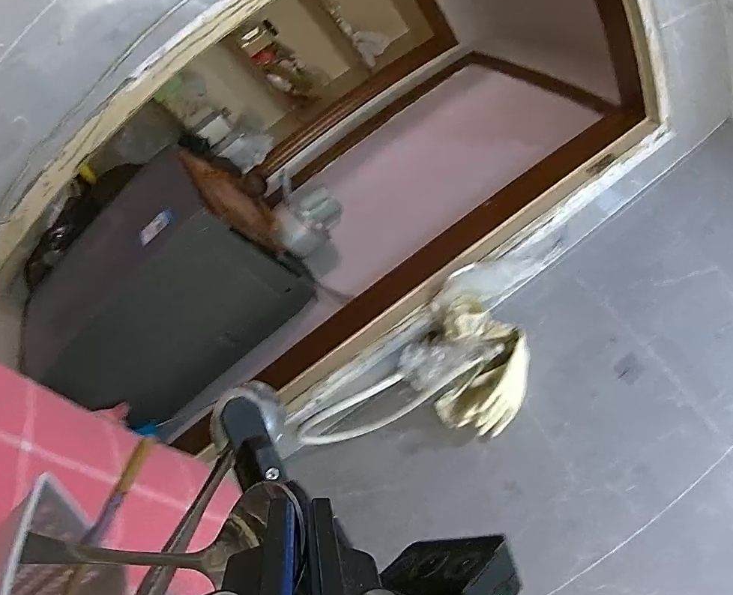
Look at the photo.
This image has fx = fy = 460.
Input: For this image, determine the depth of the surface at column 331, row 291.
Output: 1.41 meters
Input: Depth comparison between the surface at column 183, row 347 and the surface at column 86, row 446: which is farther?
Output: The surface at column 183, row 347
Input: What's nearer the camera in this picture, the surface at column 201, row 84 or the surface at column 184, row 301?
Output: The surface at column 184, row 301
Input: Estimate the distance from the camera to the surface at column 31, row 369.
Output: 1.11 meters
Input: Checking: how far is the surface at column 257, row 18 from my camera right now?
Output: 1.64 meters
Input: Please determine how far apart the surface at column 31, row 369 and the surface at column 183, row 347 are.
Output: 0.50 meters
